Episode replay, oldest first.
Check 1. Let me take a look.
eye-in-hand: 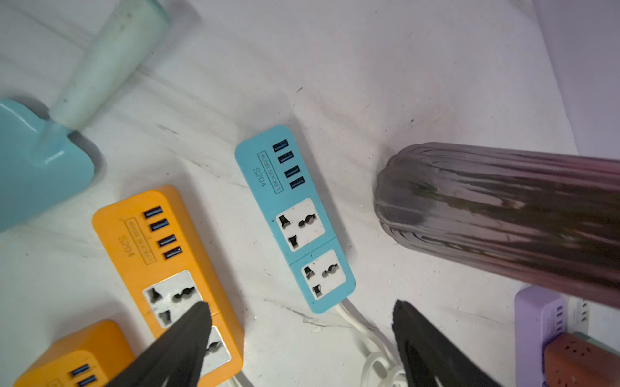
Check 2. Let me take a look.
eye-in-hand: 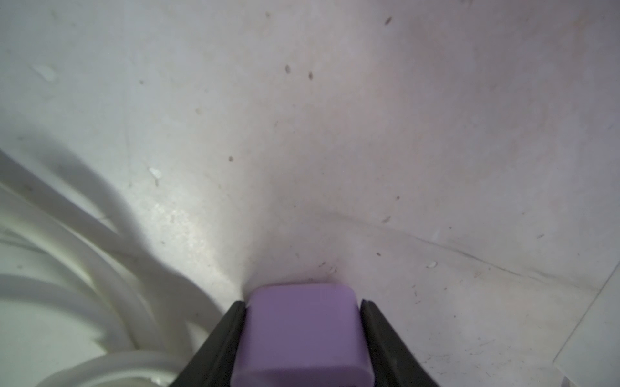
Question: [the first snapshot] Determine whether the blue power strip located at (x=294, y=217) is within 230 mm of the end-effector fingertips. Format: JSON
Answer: {"answer": true}

